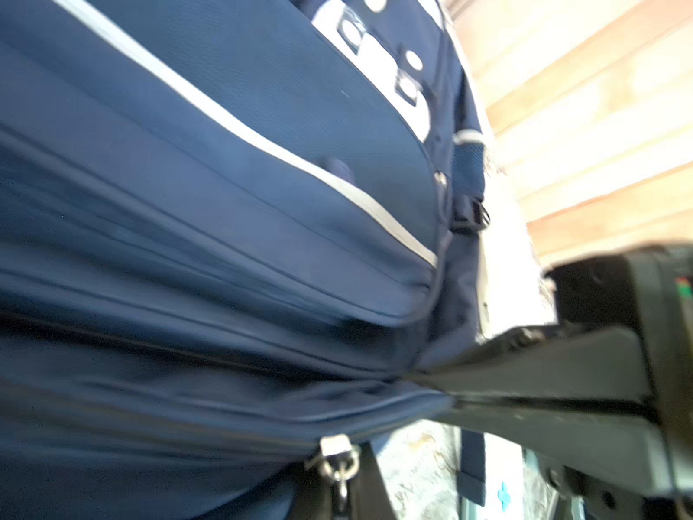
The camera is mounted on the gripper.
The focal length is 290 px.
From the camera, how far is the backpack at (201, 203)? The depth is 81 mm.
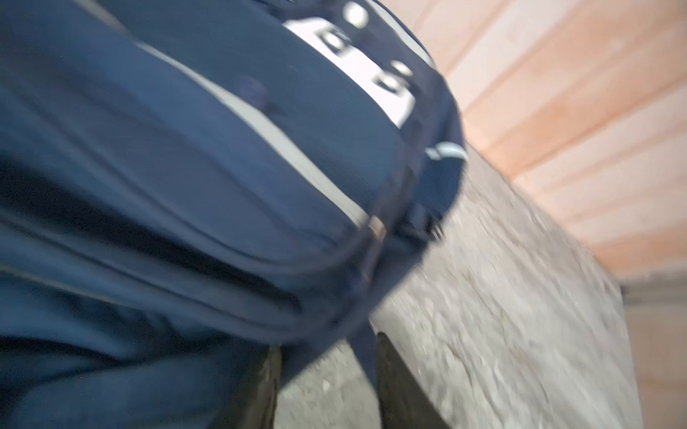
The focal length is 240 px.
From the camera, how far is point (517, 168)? The depth is 411 mm.
